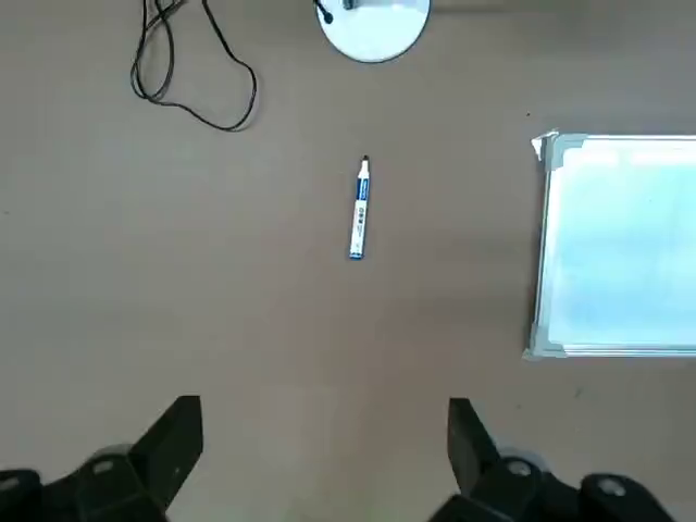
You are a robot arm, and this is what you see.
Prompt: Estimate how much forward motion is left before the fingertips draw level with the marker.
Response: Something like 414 mm.

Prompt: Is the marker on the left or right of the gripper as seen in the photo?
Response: Right, that's it.

